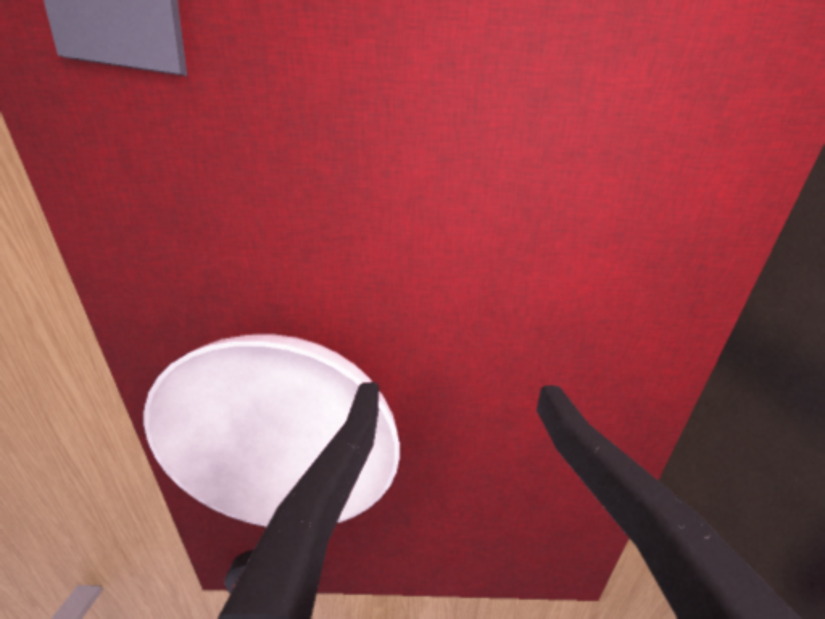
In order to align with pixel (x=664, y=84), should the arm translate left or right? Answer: In this image, pixel (x=664, y=84) sits on the gripper's right.
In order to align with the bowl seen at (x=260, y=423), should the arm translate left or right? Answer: In this image, the bowl sits on the gripper's left.
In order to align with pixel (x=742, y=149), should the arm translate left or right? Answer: In this image, pixel (x=742, y=149) sits on the gripper's right.
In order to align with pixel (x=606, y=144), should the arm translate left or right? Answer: In this image, pixel (x=606, y=144) sits on the gripper's right.
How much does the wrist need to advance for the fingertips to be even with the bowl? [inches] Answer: Ignoring sideways offset, the bowl is ahead of the fingertips along the approach axis by 4.5 inches.
